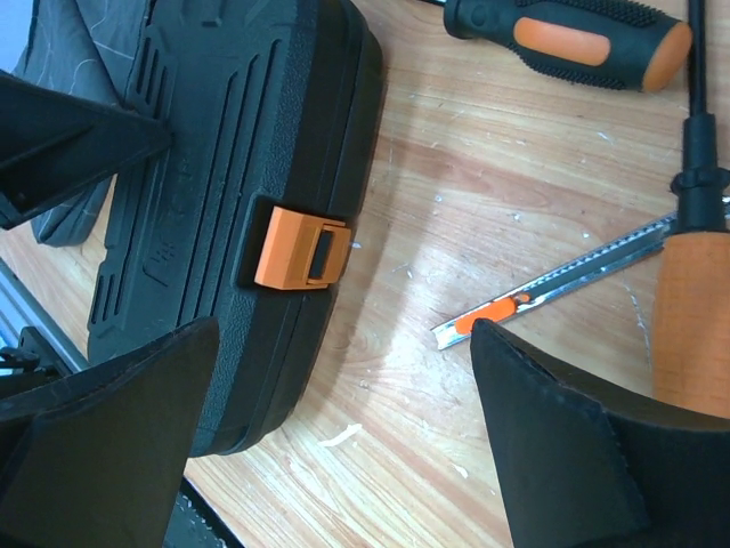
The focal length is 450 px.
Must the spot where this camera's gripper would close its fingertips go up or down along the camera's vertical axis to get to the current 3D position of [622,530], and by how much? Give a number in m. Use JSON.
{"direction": "down", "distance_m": 0.021}

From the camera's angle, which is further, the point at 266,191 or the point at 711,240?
the point at 266,191

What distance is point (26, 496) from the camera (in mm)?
66

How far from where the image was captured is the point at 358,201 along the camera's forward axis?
0.235 metres

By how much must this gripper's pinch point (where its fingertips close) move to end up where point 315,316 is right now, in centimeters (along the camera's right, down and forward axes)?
(-1.8, 0.5, 8.7)

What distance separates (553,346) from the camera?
0.609ft

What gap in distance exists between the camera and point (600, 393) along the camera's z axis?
0.279 feet

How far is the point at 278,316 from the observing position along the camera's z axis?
0.214 m

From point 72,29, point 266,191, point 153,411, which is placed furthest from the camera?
point 72,29

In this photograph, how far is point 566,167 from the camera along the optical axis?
0.185 metres

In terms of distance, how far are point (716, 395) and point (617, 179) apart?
0.084 m

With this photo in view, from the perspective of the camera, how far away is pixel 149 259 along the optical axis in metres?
0.242

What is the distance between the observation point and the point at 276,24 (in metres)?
0.190

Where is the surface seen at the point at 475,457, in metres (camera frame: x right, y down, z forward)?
(0.052, 0.086, 0.203)

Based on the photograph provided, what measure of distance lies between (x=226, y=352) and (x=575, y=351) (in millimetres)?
152

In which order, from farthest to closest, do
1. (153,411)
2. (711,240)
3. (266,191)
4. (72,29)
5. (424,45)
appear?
(72,29) > (424,45) > (266,191) > (711,240) > (153,411)

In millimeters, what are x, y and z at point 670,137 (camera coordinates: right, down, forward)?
(116, -50, 165)

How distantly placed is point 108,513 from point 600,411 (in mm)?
94

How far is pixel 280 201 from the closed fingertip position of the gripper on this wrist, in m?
0.074

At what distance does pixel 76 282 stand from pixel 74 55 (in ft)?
0.686

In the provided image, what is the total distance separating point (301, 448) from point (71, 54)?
40.2cm

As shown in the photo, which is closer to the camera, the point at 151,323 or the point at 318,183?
the point at 318,183

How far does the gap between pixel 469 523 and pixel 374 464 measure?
0.054 m

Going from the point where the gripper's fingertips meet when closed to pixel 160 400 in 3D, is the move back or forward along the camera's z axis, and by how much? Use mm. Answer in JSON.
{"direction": "back", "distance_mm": 41}

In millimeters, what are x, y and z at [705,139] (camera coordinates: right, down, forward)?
(117, -44, 149)

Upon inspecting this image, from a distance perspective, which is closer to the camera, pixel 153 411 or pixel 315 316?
pixel 153 411

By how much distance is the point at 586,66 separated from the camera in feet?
0.523
